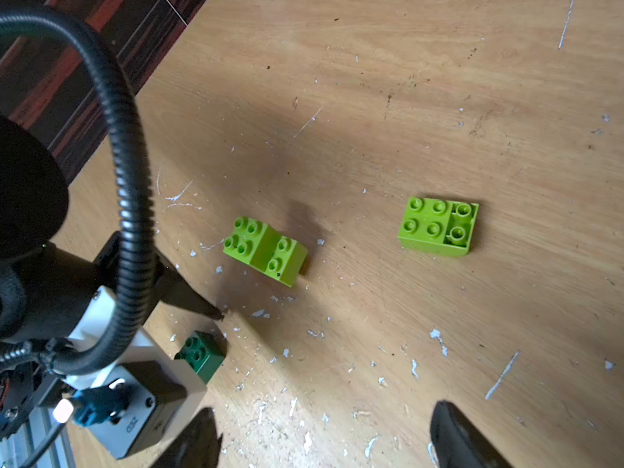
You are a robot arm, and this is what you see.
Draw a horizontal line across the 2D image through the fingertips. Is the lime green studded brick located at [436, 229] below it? No
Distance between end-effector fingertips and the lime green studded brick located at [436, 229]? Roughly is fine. Approximately 0.15 m
